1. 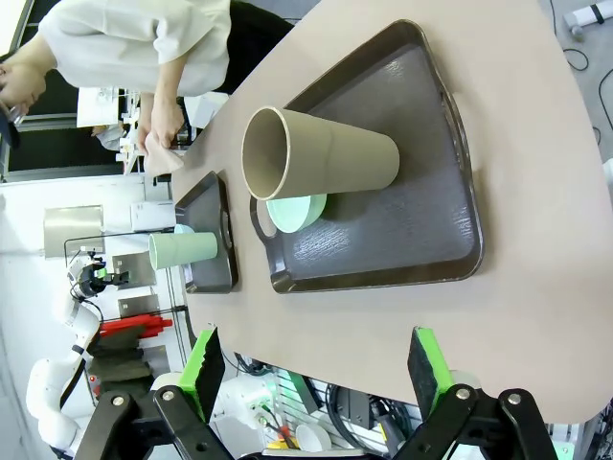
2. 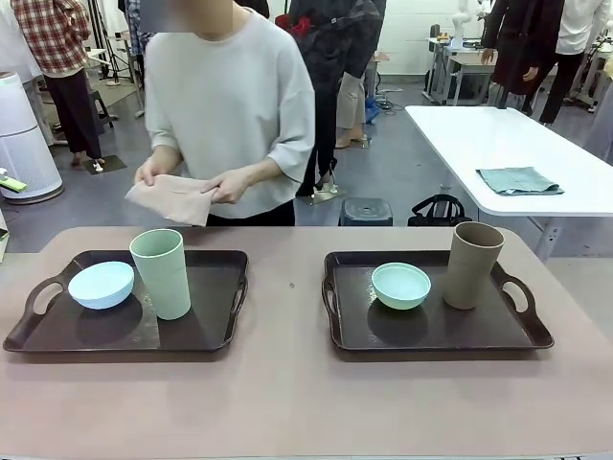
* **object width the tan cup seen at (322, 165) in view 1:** 0.07 m
